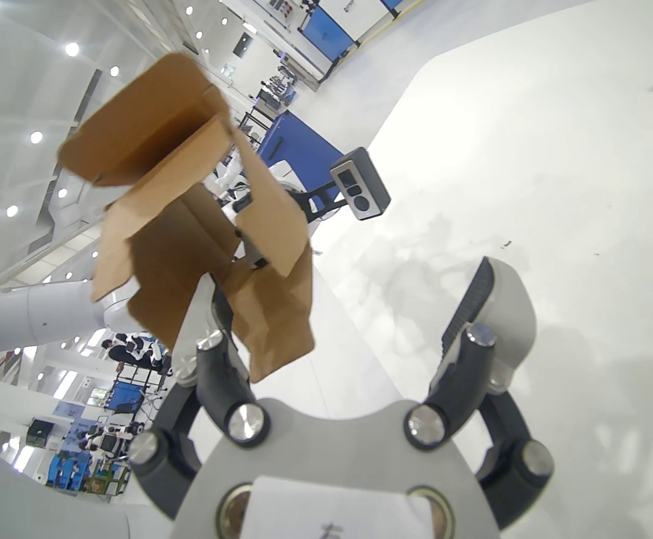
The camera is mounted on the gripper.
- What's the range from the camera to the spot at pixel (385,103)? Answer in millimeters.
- Approximately 2519 millimetres.
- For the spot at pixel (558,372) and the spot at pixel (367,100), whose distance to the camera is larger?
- The spot at pixel (367,100).
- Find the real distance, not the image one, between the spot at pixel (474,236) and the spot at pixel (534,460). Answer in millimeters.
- Approximately 284 millimetres.
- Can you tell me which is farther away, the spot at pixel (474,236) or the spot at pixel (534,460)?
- The spot at pixel (474,236).
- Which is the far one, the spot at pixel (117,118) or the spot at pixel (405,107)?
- The spot at pixel (405,107).
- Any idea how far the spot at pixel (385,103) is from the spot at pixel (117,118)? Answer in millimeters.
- Approximately 2908 millimetres.
